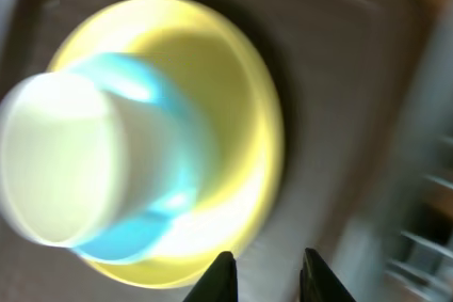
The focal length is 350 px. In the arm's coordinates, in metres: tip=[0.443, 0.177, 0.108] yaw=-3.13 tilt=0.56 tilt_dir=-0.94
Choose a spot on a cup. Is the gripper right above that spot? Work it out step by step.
Cup: pixel (99, 143)
Spot straight below the gripper: (328, 216)
Error right in the image ≈ -0.083 m
Error up in the image ≈ 0.039 m
Image right, in the arm's axes = (cos(yaw), sin(yaw)) = (cos(-3.13), sin(-3.13)) = (-1.000, -0.012)
Image up, in the arm's axes = (-sin(yaw), cos(yaw)) = (0.012, -1.000)
Move = error right * image right + error up * image up = -0.083 * (-1.000, -0.012) + 0.039 * (0.012, -1.000) = (0.083, -0.038) m
New position = tip + move = (0.443, 0.177) + (0.083, -0.038) = (0.526, 0.139) m
Distance to move = sqrt(0.083^2 + (-0.038)^2) = 0.091 m
Lined up (within 0.02 m)? 0.091 >= 0.02, so no
